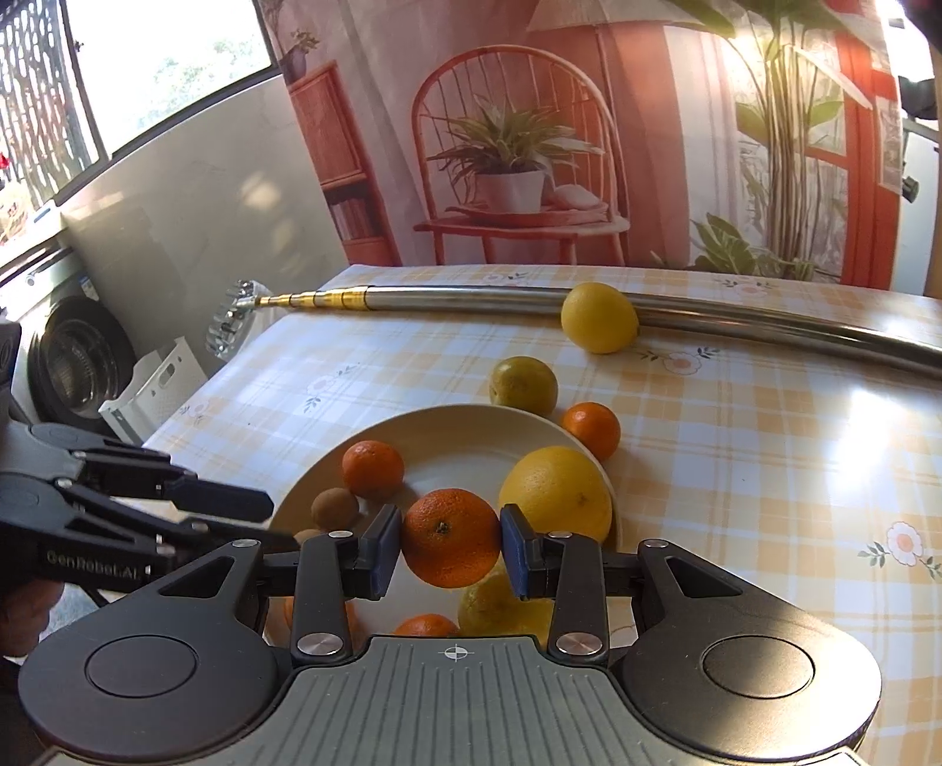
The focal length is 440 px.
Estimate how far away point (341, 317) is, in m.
0.521
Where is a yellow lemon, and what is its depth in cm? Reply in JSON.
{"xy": [488, 610], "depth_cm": 15.9}
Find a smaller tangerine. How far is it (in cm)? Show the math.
Pixel: (371, 466)
Edge pixels: (341, 463), (403, 476)
Size in pixels = √((403 − 341)² + (476 − 463)²) = 63 px
True size ≈ 3.8 cm
Distance from the camera = focal length × true size / size in pixels = 440 × 3.8 / 63 = 26.5 cm
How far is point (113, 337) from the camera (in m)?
1.136
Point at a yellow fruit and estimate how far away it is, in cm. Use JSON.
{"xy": [600, 320], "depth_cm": 31.1}
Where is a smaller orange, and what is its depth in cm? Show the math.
Pixel: (593, 423)
Edge pixels: (573, 406), (617, 447)
Size in pixels = √((617 − 573)² + (447 − 406)²) = 60 px
True size ≈ 3.6 cm
Distance from the camera = focal length × true size / size in pixels = 440 × 3.6 / 60 = 26.4 cm
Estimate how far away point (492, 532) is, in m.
0.128
